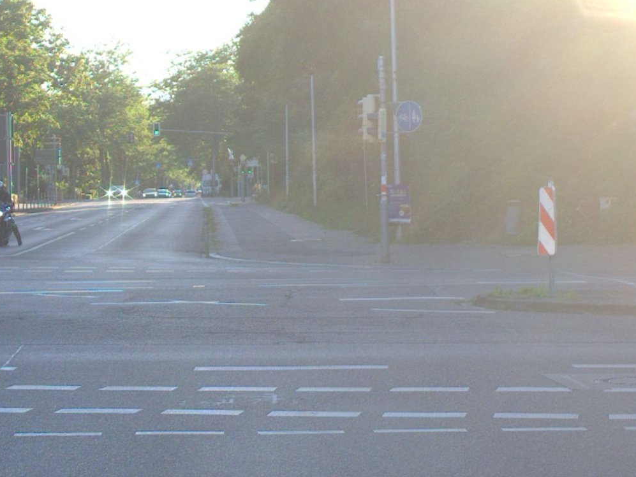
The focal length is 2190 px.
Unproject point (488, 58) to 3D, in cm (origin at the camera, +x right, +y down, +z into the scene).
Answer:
(388, -408, 4988)

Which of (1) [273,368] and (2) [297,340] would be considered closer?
(1) [273,368]

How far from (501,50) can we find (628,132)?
3.78 meters

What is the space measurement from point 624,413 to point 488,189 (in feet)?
110

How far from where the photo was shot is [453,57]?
49.7 metres

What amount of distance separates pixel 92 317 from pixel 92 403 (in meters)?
8.67

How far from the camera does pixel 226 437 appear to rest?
512 inches

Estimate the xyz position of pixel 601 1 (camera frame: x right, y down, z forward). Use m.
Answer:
(5.89, -4.90, 45.54)

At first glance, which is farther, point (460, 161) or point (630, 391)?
point (460, 161)

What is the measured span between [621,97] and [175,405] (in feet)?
104

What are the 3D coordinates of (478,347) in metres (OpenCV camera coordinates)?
(1.43, 0.97, 19.59)

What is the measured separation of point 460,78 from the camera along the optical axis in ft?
161

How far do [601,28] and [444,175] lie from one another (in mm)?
6931

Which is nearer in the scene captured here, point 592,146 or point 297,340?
point 297,340

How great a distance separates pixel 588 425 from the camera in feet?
44.6

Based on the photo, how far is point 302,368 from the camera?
17.5 metres

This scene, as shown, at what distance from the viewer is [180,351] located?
63.7 ft

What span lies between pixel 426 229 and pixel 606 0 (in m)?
7.85

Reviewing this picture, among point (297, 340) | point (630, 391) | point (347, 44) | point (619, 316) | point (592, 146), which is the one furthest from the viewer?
point (347, 44)

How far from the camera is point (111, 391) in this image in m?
15.9

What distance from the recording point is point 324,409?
47.5 ft

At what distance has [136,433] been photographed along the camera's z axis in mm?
13212

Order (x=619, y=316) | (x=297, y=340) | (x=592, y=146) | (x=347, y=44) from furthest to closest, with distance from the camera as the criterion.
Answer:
1. (x=347, y=44)
2. (x=592, y=146)
3. (x=619, y=316)
4. (x=297, y=340)
